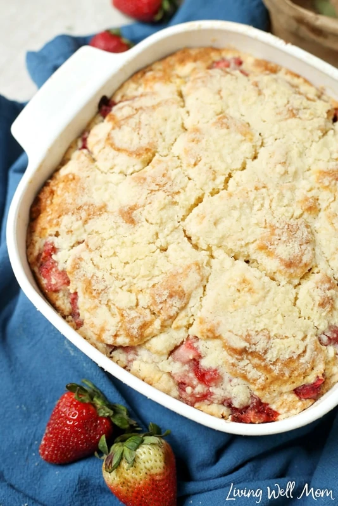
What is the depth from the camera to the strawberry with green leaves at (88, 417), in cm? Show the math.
Edge pixels: (40, 457), (124, 406)
True span across the view ~ 5.2 cm
Span in pixels = sqrt((124 - 40)**2 + (457 - 406)**2) = 98 px
Focal length ~ 980 px
Distance = focal length * true span / span in pixels = 980 * 5.2 / 98 = 52.0 cm
